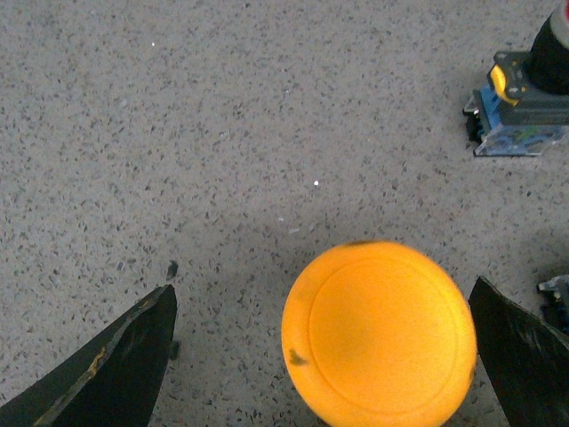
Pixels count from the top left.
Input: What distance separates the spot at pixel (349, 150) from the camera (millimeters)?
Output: About 181 mm.
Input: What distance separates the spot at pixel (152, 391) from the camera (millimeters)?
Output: About 87 mm.
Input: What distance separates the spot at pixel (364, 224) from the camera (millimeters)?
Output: About 165 mm.
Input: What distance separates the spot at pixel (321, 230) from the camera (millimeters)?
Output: About 163 mm.
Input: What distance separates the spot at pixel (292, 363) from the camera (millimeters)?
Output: About 73 mm.
